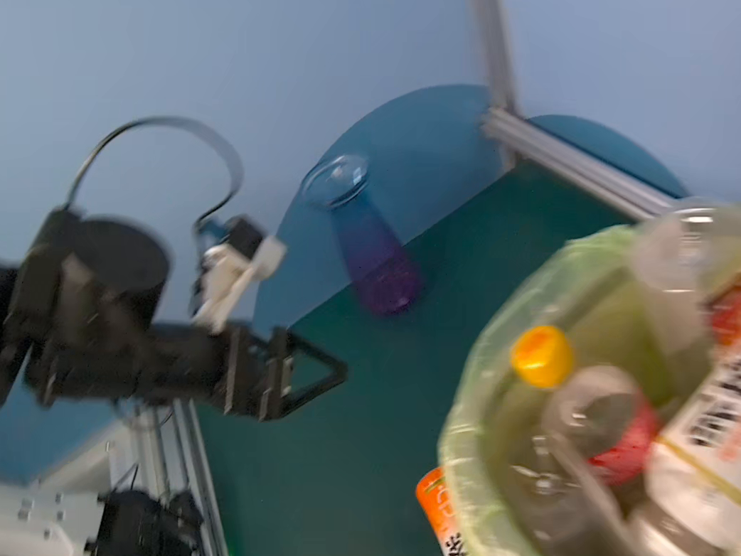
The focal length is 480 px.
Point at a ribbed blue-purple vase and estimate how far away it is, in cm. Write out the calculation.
Position in the image: (381, 269)
Endpoints: (327, 161), (398, 312)
Apparent size = √((398 − 327)² + (312 − 161)²) = 167 px
Actual size ≈ 23.0 cm
Depth = focal length × actual size ÷ apparent size = 480 × 23.0 ÷ 167 = 66.1 cm
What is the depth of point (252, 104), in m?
0.666
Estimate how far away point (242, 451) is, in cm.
70.0
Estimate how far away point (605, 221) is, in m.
0.734
